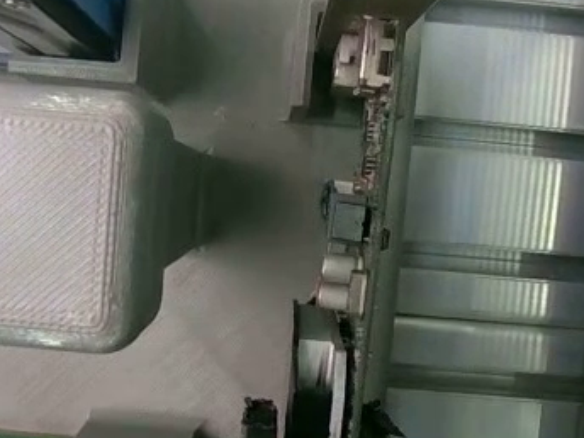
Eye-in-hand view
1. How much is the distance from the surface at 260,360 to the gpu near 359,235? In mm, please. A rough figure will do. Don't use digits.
eighty-four millimetres
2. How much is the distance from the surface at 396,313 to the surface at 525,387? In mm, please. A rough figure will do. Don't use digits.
forty-nine millimetres
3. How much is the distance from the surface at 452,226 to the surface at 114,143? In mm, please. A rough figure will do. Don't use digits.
one hundred sixty-four millimetres
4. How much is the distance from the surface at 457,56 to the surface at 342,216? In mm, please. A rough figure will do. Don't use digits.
ninety-six millimetres
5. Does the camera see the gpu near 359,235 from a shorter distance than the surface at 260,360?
yes
